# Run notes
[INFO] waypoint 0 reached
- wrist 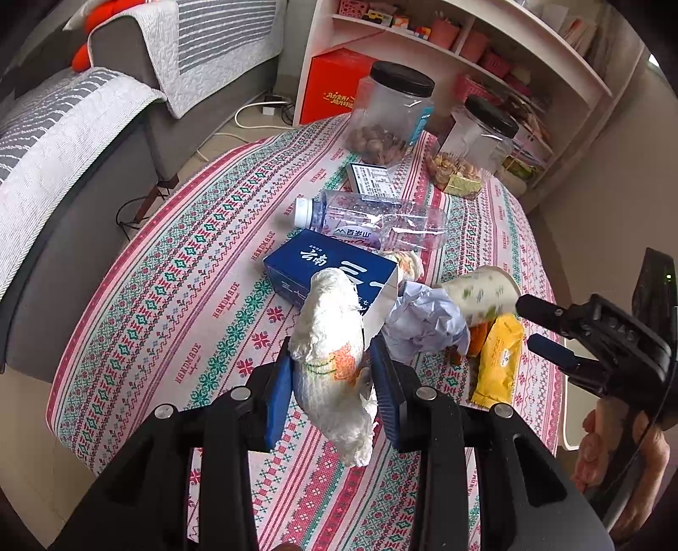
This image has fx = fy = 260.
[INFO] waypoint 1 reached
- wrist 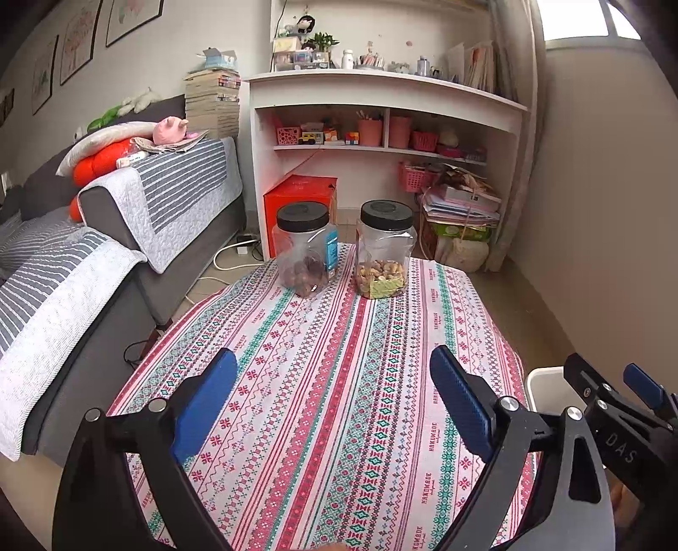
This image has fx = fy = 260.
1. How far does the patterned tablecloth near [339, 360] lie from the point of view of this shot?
38.2 cm
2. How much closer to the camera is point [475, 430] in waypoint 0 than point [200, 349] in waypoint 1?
32.2 cm
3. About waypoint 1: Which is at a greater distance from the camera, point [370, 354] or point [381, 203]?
point [381, 203]
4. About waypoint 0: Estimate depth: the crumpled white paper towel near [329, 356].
9.6 cm
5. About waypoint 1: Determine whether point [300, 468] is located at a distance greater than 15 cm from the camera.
yes
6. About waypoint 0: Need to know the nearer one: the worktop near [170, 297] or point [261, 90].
the worktop near [170, 297]
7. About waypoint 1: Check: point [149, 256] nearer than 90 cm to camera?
yes
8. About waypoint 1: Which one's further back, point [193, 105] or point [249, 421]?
point [193, 105]
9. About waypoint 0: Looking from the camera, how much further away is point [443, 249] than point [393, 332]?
10.6 cm
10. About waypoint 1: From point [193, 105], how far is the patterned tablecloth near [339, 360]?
113.3 cm
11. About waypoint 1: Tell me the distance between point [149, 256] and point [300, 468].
67.2 cm
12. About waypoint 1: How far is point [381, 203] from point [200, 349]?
40.8 cm
